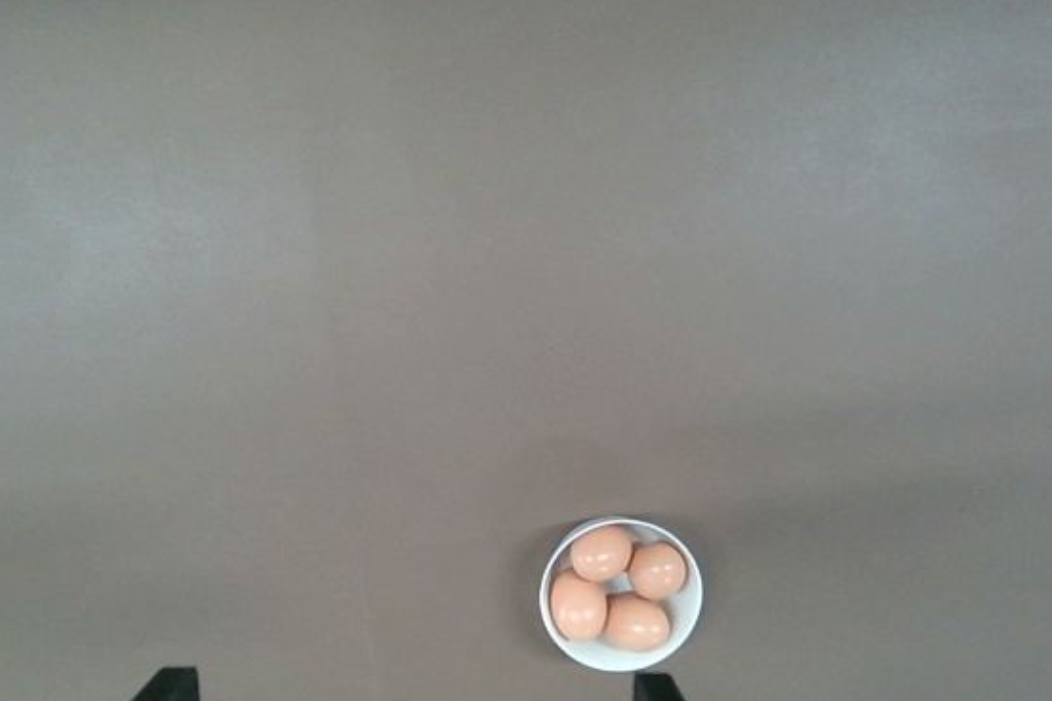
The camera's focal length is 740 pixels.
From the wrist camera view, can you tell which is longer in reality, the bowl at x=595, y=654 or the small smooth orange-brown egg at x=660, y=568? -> the bowl
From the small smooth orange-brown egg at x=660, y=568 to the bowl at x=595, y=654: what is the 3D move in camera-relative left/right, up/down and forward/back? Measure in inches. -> 2 inches to the left / 3 inches down / 1 inch forward
